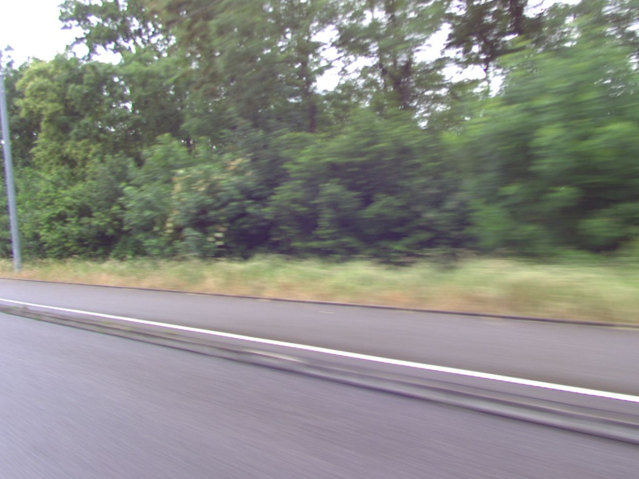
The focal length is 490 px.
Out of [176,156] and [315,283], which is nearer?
[315,283]

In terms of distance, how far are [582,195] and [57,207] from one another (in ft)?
71.4

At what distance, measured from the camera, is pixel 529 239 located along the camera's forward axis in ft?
35.0

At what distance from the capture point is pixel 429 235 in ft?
39.3

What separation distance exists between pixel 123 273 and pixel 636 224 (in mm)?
13991

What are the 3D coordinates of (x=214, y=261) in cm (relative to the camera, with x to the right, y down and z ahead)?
(-286, 58, 1361)

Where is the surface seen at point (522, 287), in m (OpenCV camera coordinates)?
(3.09, 0.72, 7.41)

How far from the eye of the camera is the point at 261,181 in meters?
14.8

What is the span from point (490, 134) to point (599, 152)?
1994 millimetres

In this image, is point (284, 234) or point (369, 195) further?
point (284, 234)

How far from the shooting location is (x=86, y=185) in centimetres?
2310

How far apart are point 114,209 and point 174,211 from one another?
17.9ft

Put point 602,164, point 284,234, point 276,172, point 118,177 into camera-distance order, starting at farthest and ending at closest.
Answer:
point 118,177 → point 276,172 → point 284,234 → point 602,164

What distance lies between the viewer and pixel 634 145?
8412 millimetres

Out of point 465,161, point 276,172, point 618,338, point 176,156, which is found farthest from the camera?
point 176,156

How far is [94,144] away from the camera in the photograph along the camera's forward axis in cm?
2486

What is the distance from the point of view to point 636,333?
580 cm

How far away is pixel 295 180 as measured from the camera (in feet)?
50.6

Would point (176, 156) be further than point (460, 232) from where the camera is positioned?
Yes

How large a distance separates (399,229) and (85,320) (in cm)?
717

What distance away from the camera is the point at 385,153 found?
1192cm

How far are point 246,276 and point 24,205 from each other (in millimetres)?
20552

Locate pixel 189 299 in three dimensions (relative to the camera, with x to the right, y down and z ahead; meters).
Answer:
(-3.02, 1.36, 11.56)
